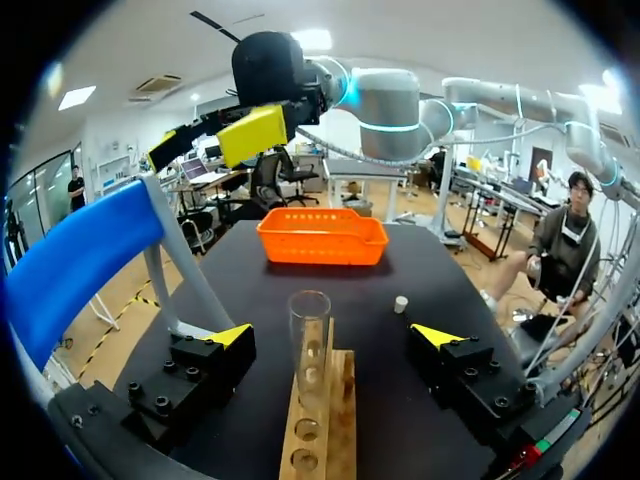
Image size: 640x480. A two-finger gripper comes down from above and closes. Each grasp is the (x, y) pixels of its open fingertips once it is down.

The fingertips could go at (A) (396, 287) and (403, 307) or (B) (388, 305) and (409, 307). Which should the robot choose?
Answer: B

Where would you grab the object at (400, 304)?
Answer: [[388, 305], [410, 311]]

